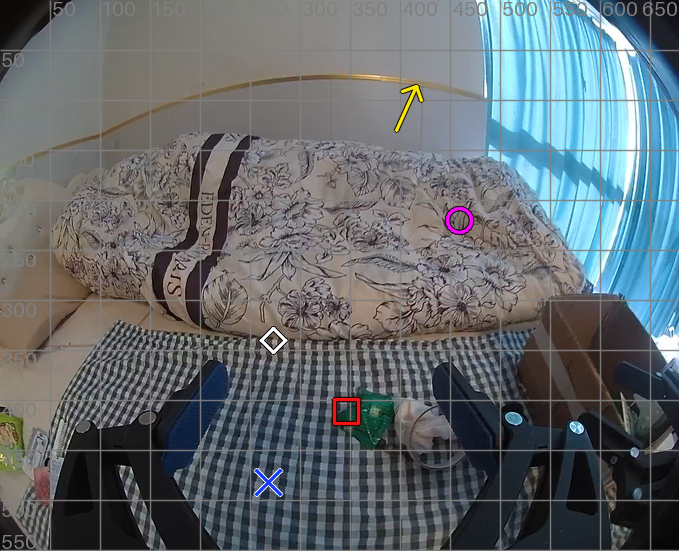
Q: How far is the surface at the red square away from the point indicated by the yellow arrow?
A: 121.6cm.
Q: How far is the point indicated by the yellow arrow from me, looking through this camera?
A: 82.9cm.
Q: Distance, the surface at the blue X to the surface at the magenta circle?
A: 62.9cm.
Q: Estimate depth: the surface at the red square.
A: 31.7cm.
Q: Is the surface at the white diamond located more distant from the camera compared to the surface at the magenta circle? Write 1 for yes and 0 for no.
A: 0
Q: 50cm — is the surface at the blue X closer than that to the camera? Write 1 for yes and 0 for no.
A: 1
